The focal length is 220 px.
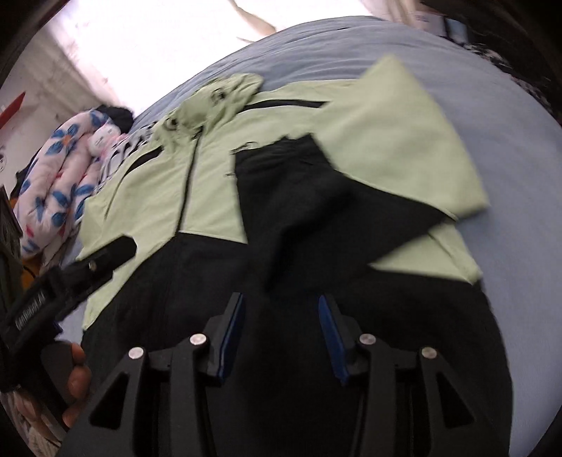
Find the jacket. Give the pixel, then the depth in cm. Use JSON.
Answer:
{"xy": [210, 196], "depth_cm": 25.2}

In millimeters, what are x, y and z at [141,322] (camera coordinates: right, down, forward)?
(-161, 92, 196)

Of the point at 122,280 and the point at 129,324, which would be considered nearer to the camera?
the point at 129,324

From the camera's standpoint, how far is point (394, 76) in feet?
0.643

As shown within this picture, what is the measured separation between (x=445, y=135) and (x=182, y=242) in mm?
306

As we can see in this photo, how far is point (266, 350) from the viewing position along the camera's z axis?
0.445 ft

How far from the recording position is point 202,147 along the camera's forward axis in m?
0.332

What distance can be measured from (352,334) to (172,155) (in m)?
0.418

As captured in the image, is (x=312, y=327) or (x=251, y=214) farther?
(x=251, y=214)

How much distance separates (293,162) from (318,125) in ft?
0.231

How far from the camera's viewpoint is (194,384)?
50 mm

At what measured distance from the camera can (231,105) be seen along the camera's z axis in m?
0.332

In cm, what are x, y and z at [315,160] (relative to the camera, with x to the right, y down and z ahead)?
(3.3, -8.0, 20.0)

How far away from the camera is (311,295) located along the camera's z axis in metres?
0.146

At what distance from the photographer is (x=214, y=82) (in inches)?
17.76

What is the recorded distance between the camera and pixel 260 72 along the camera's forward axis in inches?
16.34

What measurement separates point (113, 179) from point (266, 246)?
1.474 feet

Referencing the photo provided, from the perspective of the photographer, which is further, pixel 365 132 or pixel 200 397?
pixel 365 132
